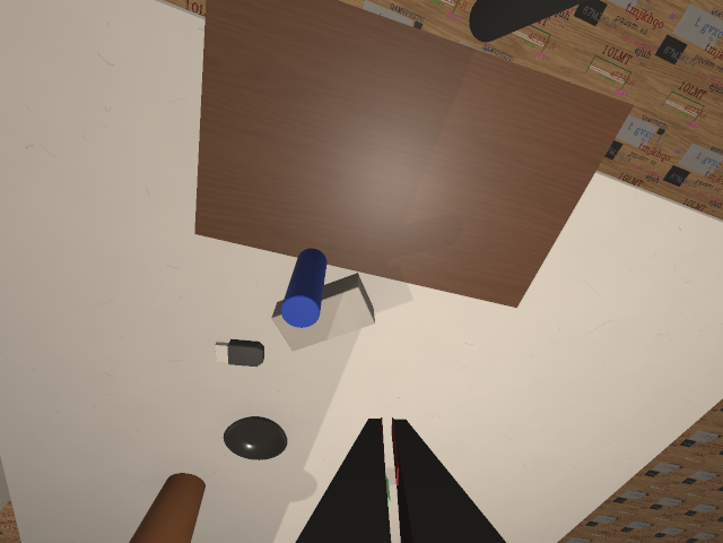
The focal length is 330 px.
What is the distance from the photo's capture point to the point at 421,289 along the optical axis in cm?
33.9

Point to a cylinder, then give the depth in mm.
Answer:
[305, 290], 244 mm

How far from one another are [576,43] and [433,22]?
340mm

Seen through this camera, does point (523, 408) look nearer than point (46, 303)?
No

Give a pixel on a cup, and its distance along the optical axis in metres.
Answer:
(173, 511), 0.419 metres

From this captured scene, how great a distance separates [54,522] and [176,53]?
69.8 centimetres

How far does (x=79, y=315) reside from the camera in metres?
0.340

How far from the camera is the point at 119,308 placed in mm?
338

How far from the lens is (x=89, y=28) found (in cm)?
23.2

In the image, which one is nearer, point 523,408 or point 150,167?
point 150,167

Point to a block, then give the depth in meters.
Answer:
(334,315), 0.315 meters

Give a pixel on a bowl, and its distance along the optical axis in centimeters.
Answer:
[255, 438], 43.0 centimeters

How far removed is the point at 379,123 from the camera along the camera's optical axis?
26.5 centimetres

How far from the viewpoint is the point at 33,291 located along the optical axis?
12.82 inches

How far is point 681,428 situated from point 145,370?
2.304 ft

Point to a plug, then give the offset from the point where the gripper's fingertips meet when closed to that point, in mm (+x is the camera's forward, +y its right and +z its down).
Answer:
(240,352), offset (199, -142, 15)

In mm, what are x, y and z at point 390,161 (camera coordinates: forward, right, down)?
(279, 24, -93)

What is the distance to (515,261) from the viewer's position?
0.327 m

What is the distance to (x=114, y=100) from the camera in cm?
25.3

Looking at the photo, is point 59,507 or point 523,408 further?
point 59,507

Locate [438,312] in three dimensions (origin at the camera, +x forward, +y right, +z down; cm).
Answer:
(35.3, 8.3, 4.4)

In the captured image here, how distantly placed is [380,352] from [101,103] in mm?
336
